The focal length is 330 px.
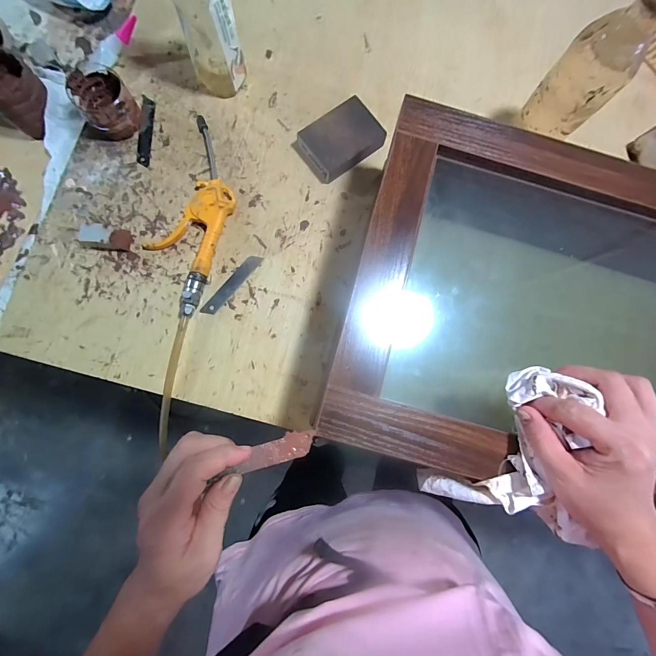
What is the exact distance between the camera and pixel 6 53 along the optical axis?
384 mm

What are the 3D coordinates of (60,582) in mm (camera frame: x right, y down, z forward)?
(-1029, 979, 1253)

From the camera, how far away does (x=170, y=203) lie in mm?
425

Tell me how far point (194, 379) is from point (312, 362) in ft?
0.479

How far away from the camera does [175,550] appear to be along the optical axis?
8.76 inches

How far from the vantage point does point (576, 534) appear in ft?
0.901

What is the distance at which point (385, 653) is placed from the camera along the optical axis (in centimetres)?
20.6

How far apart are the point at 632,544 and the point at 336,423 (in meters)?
0.229

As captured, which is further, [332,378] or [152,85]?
[152,85]

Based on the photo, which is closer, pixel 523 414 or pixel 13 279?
pixel 523 414

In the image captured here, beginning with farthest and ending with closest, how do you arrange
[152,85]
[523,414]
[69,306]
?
1. [152,85]
2. [69,306]
3. [523,414]

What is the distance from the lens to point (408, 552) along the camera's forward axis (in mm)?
316

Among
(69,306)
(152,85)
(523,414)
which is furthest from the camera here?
(152,85)

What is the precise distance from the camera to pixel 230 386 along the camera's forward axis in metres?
0.401

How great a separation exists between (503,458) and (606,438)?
0.257ft

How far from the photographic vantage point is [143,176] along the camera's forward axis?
42.8 cm

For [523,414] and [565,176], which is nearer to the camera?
[523,414]

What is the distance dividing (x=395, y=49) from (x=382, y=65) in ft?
0.116

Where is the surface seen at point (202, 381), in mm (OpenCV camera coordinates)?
(-154, 65, 400)

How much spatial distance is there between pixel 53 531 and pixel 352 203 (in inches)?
63.40

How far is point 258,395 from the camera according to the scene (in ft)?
1.312

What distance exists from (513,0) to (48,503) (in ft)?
6.167

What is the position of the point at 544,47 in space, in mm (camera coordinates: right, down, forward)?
(329, -427, 495)
